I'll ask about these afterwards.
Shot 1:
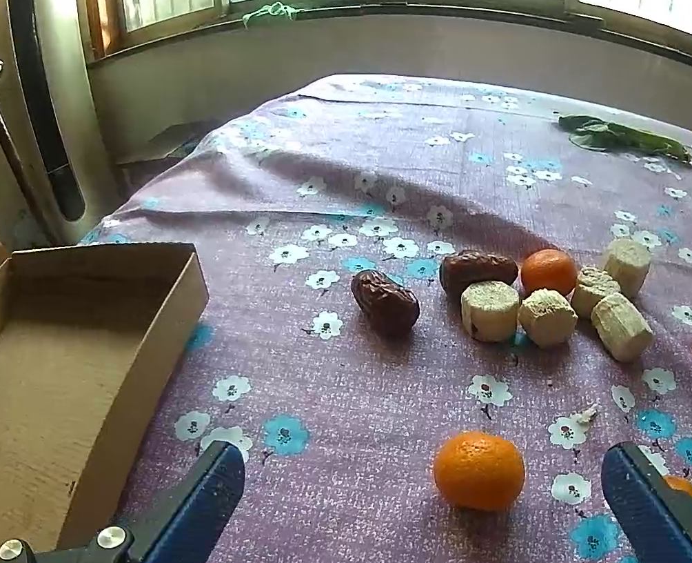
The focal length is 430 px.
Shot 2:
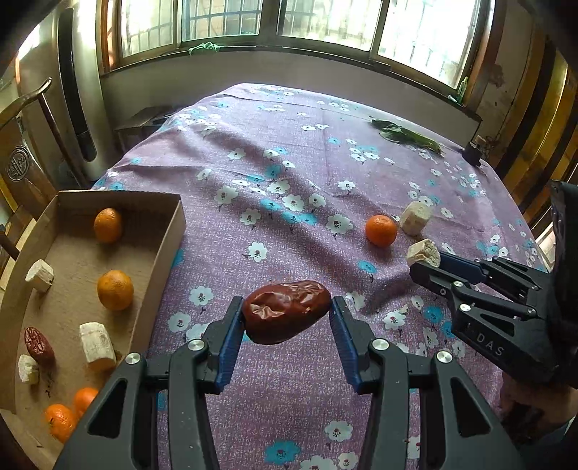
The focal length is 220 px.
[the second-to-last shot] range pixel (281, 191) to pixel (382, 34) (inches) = 42.9
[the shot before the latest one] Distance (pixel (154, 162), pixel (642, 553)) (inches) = 62.8
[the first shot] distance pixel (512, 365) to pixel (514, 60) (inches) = 47.8
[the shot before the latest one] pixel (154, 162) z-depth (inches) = 54.1
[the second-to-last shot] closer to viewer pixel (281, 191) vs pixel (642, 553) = pixel (642, 553)
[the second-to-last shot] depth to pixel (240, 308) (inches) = 10.5
